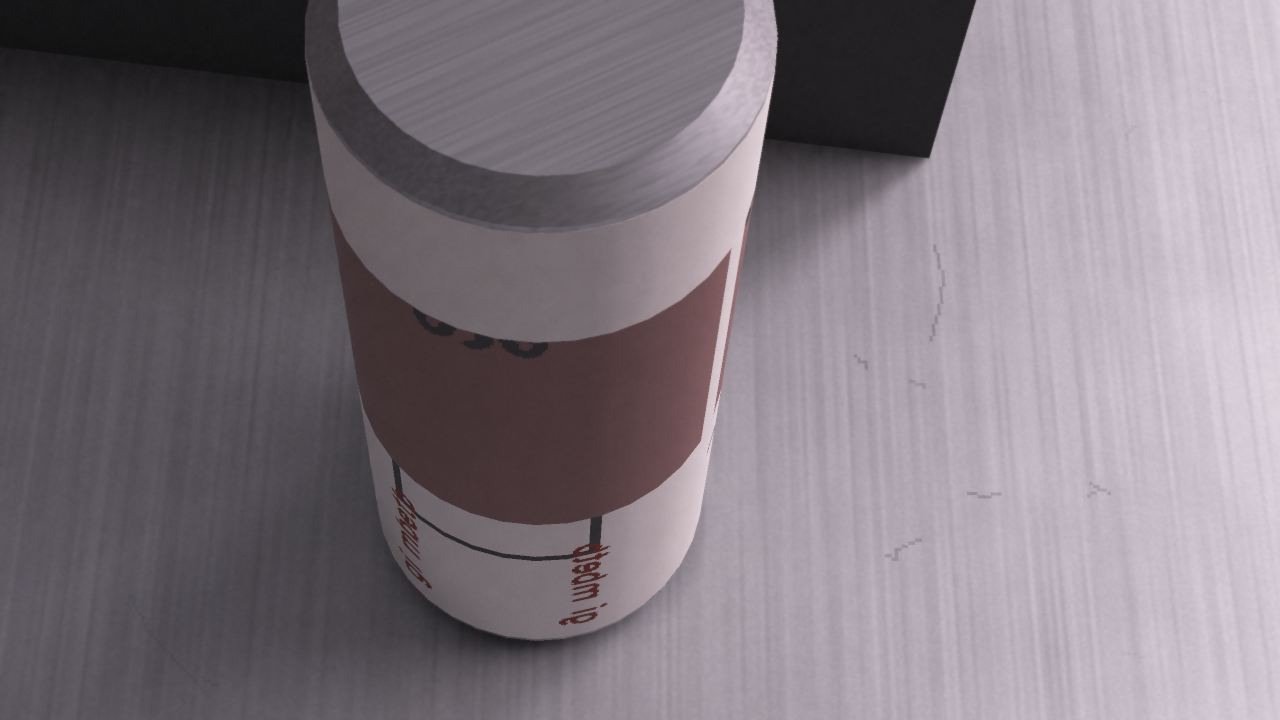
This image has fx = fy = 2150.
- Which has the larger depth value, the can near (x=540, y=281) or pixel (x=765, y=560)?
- pixel (x=765, y=560)
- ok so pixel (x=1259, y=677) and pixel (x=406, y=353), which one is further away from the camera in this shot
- pixel (x=1259, y=677)
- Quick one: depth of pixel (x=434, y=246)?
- 237 mm
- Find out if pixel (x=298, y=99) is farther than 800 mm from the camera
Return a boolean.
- false
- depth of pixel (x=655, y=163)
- 230 mm
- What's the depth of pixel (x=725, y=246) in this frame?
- 255 mm
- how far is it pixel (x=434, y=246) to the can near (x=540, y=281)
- 12 mm
